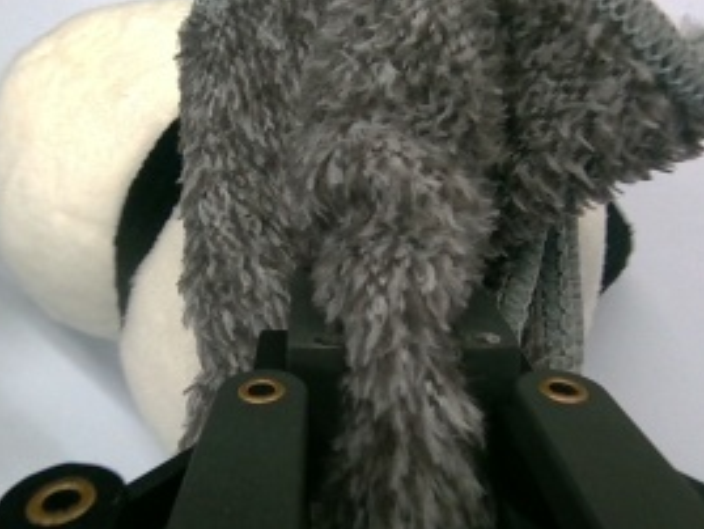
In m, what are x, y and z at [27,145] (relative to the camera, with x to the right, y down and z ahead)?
(-0.108, -0.039, 0.184)

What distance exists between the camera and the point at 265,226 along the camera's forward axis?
0.10 meters

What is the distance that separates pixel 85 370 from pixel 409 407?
23.4cm

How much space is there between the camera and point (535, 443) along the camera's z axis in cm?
6.6

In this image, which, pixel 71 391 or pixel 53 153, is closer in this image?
pixel 53 153

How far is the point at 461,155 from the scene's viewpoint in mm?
90

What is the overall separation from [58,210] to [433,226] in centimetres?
14.4

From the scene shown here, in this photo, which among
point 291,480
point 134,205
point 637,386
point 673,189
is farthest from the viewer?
point 673,189

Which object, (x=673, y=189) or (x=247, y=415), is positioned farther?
(x=673, y=189)

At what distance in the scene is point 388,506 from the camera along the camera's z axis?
70 mm

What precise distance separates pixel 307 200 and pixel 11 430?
0.24m

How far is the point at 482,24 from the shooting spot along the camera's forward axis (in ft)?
0.30

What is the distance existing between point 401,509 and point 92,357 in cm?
23.4

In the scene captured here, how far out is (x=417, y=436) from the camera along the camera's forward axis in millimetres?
72

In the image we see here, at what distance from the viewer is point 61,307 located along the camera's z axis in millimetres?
205

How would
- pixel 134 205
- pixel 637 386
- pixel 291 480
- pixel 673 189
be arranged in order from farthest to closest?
pixel 673 189 > pixel 637 386 > pixel 134 205 > pixel 291 480

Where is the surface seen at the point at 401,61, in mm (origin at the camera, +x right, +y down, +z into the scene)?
(8, -33, 92)

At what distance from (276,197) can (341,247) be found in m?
0.02

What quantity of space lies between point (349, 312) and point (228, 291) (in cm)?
3.3

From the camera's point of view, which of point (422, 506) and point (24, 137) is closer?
point (422, 506)

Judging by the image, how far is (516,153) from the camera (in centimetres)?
9.6

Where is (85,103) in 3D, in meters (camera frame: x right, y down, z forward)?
(-0.085, -0.051, 0.178)

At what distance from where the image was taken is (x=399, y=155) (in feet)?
0.28
